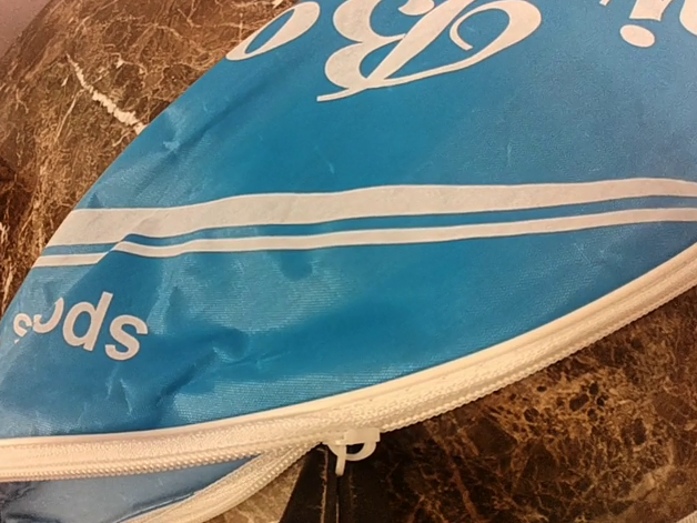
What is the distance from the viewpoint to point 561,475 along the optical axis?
0.267 ft

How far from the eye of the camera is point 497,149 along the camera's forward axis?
0.100m

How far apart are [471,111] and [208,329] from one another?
104mm

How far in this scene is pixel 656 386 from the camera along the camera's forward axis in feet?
0.261

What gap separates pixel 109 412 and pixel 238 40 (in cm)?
16.9

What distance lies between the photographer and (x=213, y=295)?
0.364ft

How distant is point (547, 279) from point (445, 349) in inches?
1.27

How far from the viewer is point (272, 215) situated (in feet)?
0.371

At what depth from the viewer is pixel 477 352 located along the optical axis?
0.089 m

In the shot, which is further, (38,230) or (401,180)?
(38,230)

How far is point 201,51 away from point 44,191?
0.404ft

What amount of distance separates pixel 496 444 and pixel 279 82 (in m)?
0.137

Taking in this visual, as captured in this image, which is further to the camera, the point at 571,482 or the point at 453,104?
the point at 453,104

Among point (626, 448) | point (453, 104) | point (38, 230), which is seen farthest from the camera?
point (38, 230)

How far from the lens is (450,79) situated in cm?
11.0

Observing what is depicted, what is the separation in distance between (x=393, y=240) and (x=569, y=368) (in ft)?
0.199

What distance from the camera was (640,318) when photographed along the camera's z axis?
0.086 metres

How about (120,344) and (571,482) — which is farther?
(120,344)

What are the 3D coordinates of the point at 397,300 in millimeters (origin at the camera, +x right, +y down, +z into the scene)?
(13, 10, 98)

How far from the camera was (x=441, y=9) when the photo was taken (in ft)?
0.395

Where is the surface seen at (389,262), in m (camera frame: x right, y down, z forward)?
(0.011, 0.000, 0.100)

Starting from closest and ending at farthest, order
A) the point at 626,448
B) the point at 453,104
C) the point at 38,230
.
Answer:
the point at 626,448 < the point at 453,104 < the point at 38,230

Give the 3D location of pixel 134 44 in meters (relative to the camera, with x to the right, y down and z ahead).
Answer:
(-0.132, -0.135, 0.184)
